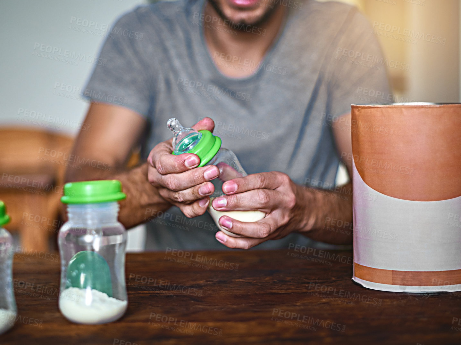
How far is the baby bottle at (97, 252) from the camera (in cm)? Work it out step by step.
Endpoints: (93, 180), (92, 324)
Physical size ≈ 19.3 cm
Size in pixels = √((93 − 92)² + (324 − 180)²) = 144 px
Focal length ≈ 470 px
Depth = focal length × physical size ÷ size in pixels = 470 × 19.3 ÷ 144 = 63.0 cm
